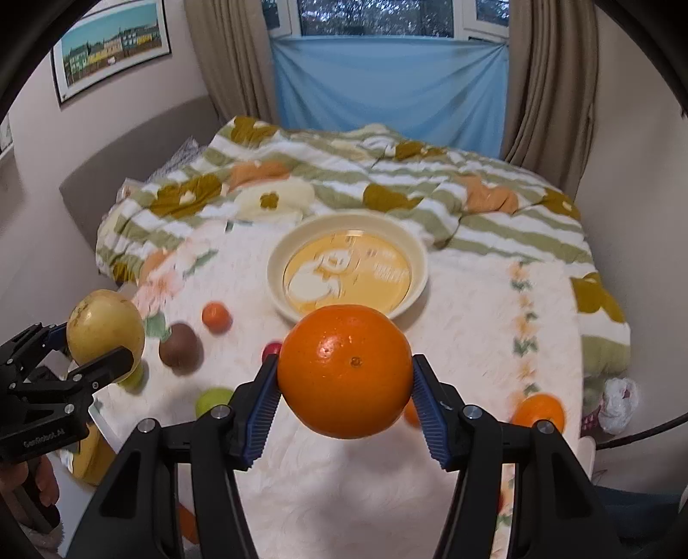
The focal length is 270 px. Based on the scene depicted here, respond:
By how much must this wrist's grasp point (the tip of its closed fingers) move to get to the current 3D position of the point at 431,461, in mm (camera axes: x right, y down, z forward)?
(77, 114, 65)

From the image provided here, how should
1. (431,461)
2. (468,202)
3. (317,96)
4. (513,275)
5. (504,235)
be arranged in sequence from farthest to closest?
(317,96) → (468,202) → (504,235) → (513,275) → (431,461)

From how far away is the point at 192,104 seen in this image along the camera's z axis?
1097mm

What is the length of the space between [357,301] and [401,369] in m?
0.21

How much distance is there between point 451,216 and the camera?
668mm

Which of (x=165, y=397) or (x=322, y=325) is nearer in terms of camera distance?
(x=322, y=325)

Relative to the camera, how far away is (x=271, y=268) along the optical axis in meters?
0.32

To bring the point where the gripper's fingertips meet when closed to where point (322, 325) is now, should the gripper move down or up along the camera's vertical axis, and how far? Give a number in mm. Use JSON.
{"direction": "up", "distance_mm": 25}

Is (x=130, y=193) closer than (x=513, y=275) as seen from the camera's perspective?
No

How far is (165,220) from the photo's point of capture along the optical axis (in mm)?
826

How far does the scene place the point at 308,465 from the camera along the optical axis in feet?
0.66

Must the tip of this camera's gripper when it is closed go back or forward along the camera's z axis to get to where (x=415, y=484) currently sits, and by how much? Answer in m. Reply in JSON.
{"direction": "forward", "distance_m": 0.053}

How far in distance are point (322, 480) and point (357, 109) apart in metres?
1.62

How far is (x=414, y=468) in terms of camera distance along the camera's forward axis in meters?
0.19

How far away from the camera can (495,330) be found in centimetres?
27.1

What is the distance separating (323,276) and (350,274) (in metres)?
0.04

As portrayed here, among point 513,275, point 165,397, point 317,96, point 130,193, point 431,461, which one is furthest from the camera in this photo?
point 317,96

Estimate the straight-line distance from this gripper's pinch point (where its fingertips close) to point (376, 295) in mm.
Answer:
188

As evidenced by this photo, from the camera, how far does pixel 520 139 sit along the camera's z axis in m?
0.91

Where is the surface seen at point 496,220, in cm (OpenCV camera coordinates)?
(47.0, -22.7, 69.8)

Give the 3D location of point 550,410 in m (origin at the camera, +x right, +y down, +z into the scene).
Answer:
(0.183, 0.103, 0.165)

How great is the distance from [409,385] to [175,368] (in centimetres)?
30.0

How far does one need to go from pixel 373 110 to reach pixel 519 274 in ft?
4.45

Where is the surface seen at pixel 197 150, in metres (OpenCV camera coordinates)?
(-0.840, -0.817, 1.168)

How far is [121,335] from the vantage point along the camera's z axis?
0.426ft

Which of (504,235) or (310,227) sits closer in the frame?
(310,227)

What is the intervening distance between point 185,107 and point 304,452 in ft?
5.82
